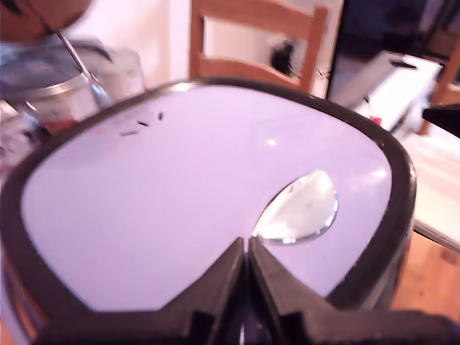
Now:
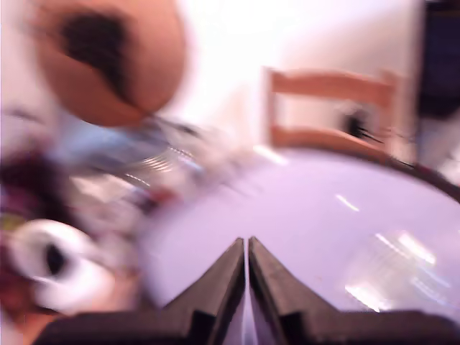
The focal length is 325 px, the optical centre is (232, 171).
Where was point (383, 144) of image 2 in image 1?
[304, 77]
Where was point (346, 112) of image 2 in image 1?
[270, 43]
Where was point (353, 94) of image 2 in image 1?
[279, 23]
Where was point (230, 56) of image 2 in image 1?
out of view
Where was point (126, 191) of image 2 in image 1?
[28, 123]
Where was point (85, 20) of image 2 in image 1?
out of view
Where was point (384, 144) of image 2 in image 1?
[304, 77]
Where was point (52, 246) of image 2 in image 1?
out of view
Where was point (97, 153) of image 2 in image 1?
out of view
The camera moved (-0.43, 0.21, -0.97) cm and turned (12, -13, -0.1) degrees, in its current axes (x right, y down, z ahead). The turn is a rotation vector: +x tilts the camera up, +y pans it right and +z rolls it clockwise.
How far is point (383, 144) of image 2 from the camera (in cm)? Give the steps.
In image 1: (304, 77)
Lens distortion: small
Without the rotation = (304, 77) rotated by (-12, 13, 0.1) degrees = (383, 144)
Shift in x = 383 - 383 = 0 px, too small to triangulate
Depth ~ 68.0 cm
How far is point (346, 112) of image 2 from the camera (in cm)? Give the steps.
In image 1: (270, 43)
Lens distortion: small
Without the rotation = (270, 43) rotated by (-12, 13, 0.1) degrees = (344, 112)
Shift in x = 344 - 346 = -2 px, too small to triangulate
Depth ~ 132.4 cm
